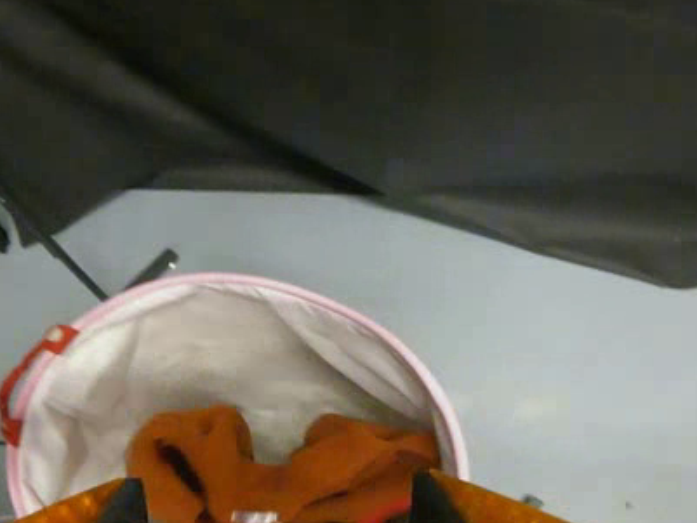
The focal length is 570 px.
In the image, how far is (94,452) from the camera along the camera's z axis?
0.412 m

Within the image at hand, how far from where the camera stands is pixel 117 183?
1056 millimetres

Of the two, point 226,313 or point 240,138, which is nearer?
point 226,313

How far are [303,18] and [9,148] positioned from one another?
0.676m

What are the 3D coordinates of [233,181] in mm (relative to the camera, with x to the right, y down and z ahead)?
(-229, -183, 1098)

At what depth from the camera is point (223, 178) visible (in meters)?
1.085

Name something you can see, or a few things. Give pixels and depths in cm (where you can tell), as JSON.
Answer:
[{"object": "orange knitted garment", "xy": [265, 489]}, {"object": "round white laundry hamper", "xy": [176, 341]}, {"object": "grey floor", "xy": [630, 384], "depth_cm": 86.9}]

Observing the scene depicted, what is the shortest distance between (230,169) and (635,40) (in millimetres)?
771

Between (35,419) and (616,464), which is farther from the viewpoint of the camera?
(616,464)

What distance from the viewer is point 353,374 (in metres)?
0.439

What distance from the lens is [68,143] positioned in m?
0.932

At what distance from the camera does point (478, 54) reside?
64.9 cm

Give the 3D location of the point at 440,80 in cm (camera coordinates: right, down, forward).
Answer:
(12.8, -27.0, 70.3)

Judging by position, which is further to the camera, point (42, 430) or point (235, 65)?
point (235, 65)

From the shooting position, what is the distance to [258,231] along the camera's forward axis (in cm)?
110.8

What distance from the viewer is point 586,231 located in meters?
0.968

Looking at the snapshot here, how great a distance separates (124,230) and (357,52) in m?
0.736

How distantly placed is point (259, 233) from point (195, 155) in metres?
0.223
